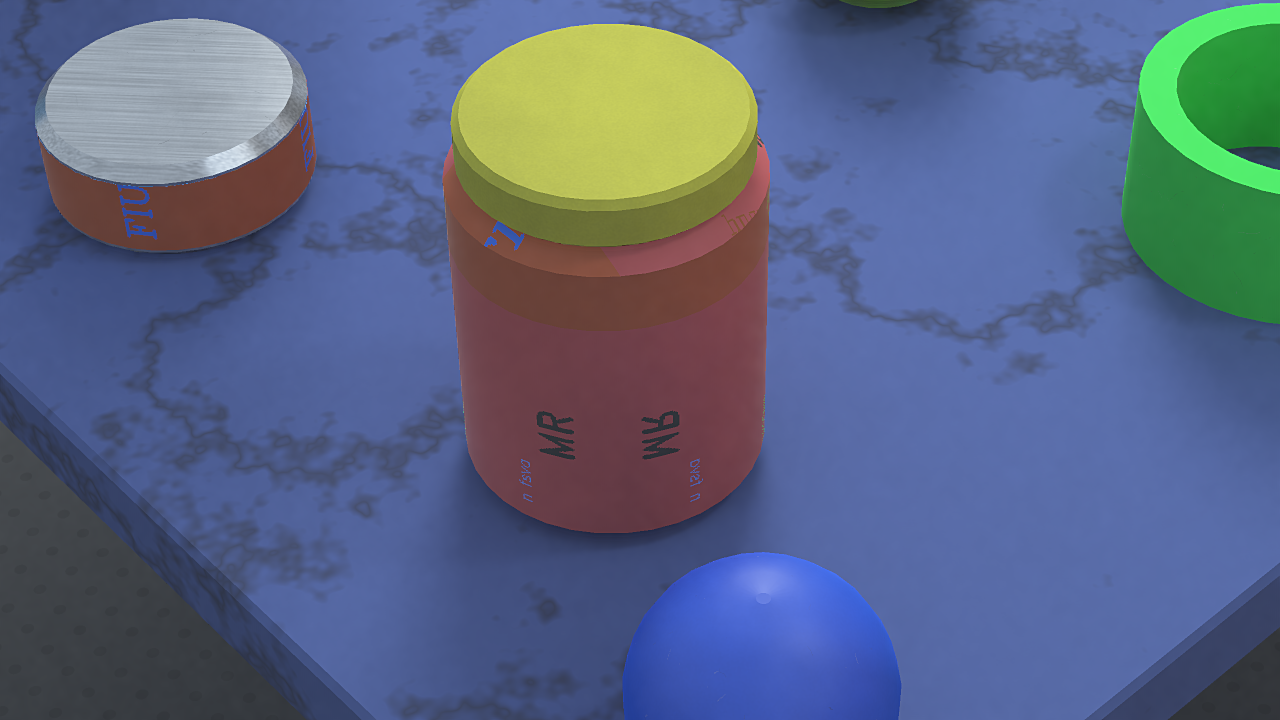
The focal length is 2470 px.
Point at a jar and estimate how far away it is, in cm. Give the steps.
Position in the image: (609, 275)
Edge pixels: (606, 24), (606, 532)
Size in pixels = 532 - 24 = 508 px
True size: about 13.6 cm
Depth = focal length * true size / size in pixels = 2470 * 13.6 / 508 = 66.1 cm
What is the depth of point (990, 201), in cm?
78.1
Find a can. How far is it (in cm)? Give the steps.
Position in the image: (176, 136)
Edge pixels: (42, 154), (311, 118)
Size in pixels = sqrt((311 - 42)^2 + (154 - 118)^2) = 271 px
True size: about 8.3 cm
Depth = focal length * true size / size in pixels = 2470 * 8.3 / 271 = 75.6 cm
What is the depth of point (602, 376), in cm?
63.1
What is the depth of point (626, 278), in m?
0.609
